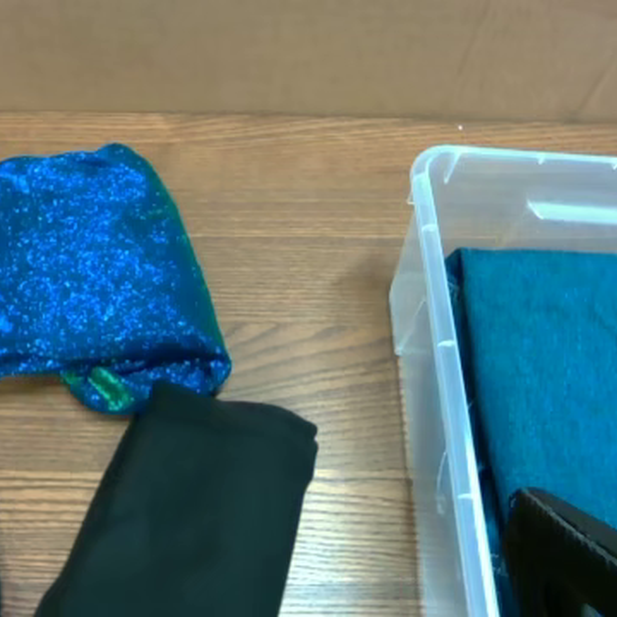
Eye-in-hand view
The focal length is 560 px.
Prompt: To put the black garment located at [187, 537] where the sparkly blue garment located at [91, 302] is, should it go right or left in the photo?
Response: Left

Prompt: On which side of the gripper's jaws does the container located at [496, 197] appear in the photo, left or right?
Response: Right

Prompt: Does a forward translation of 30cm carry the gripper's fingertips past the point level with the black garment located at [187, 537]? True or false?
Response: True

